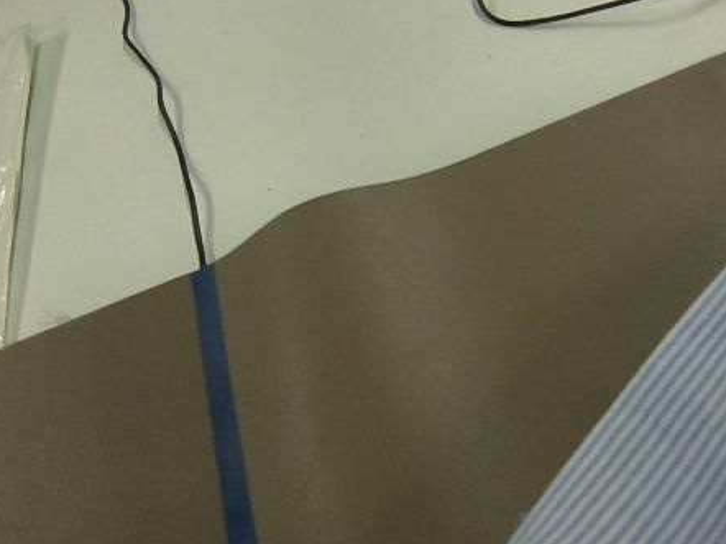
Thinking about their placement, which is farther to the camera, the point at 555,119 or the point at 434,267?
the point at 555,119

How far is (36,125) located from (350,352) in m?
0.398

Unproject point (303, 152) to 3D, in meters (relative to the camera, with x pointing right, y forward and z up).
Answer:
(-0.036, 0.460, 0.072)

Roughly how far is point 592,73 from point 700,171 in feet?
0.627

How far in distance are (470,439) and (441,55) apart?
0.299 meters

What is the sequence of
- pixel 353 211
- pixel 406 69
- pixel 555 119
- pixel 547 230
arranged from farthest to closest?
pixel 406 69, pixel 555 119, pixel 353 211, pixel 547 230

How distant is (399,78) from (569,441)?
0.300 m

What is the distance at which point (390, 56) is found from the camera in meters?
0.477

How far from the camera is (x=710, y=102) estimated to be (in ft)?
0.843

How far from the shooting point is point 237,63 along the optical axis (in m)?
0.520

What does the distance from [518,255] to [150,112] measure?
13.72 inches

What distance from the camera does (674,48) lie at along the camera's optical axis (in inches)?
16.12

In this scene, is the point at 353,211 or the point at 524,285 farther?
the point at 353,211

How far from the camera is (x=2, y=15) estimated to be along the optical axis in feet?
2.114

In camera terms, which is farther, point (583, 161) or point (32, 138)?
point (32, 138)

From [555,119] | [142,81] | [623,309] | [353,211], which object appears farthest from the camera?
[142,81]

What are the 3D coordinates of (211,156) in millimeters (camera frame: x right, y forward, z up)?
(-94, 483, 72)

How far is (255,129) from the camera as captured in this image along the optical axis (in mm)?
483

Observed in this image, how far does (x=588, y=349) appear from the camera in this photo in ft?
0.749

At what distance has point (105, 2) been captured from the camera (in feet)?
1.992

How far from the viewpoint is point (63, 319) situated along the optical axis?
0.455 m

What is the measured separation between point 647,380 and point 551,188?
0.326 feet

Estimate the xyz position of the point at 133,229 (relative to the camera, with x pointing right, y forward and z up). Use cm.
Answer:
(-13.8, 47.3, 2.6)
